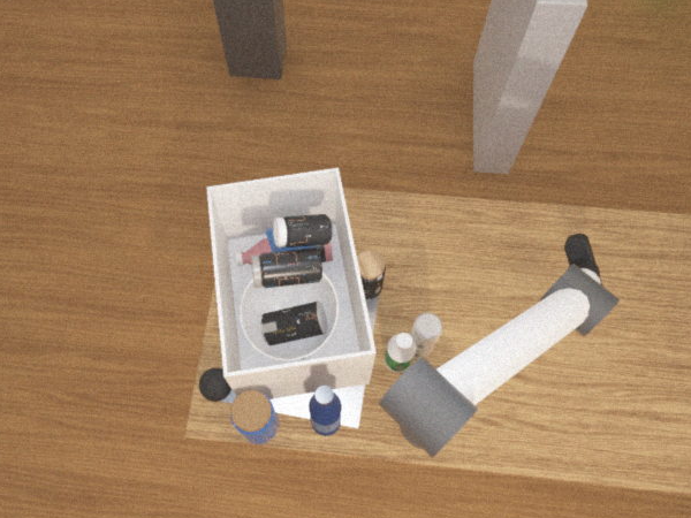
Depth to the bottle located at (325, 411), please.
approx. 103.8 centimetres
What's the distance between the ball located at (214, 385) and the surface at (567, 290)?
approx. 65.9 centimetres
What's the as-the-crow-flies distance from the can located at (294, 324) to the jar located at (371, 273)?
approx. 18.3 centimetres
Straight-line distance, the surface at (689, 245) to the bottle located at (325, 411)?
approx. 90.9 centimetres
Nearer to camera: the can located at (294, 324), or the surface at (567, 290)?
the surface at (567, 290)
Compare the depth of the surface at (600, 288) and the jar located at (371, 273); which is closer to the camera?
the surface at (600, 288)
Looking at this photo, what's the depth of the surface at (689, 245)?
approx. 138.6 centimetres
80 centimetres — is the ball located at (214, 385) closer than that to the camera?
no
